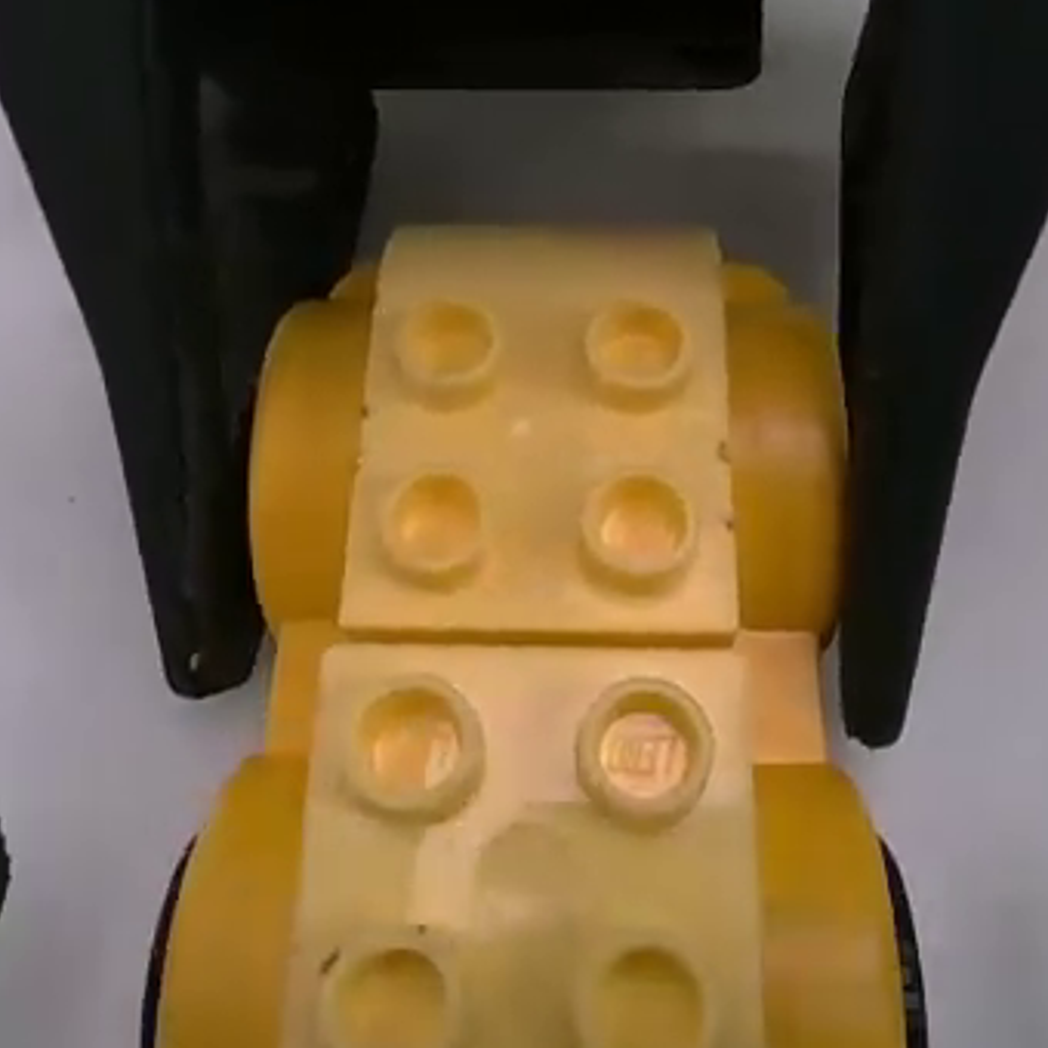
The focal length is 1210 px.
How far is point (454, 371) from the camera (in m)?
0.108
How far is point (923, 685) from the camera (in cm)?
13.2
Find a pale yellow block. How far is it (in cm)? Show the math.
Pixel: (525, 913)
Edges: (303, 870), (756, 870)
Apparent size = 756 − 303 = 453 px
True size ≈ 3.3 cm
Distance = focal length × true size / apparent size = 1210 × 3.3 / 453 = 8.8 cm
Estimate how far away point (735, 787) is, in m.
0.090
